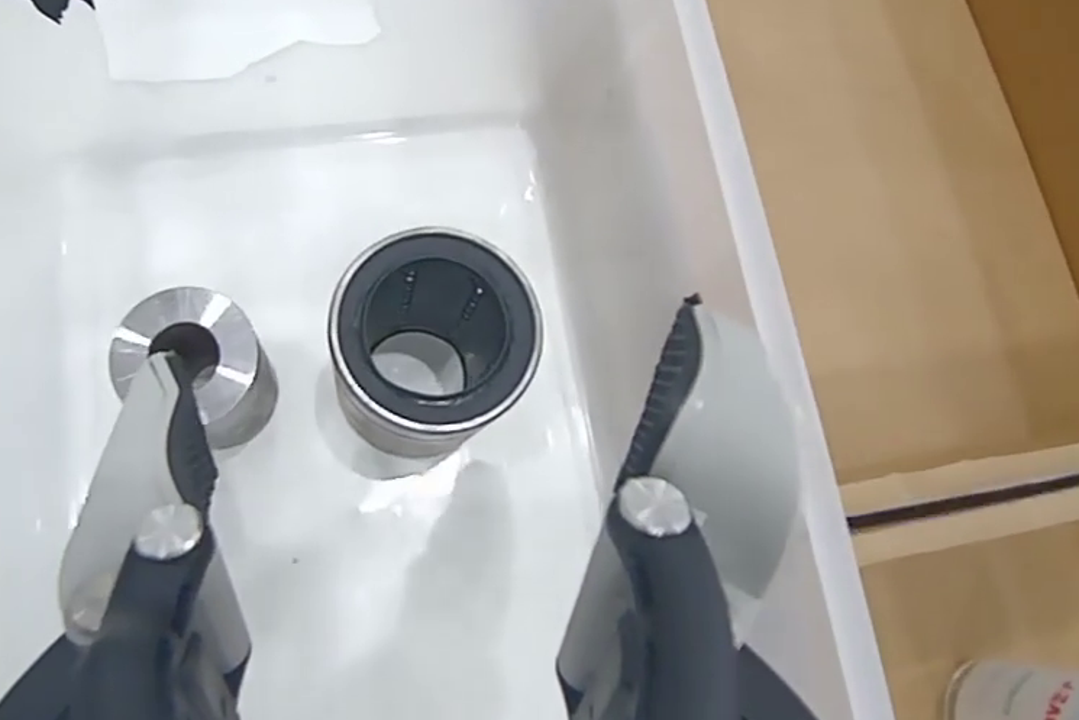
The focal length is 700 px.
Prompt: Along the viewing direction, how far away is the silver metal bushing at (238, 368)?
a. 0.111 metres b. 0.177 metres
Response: b.

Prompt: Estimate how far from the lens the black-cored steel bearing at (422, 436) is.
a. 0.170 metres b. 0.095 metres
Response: a.

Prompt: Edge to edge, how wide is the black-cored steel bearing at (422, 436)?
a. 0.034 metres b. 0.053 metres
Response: b.

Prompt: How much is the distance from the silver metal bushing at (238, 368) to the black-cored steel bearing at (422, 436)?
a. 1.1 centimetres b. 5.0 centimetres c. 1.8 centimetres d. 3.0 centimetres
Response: b.

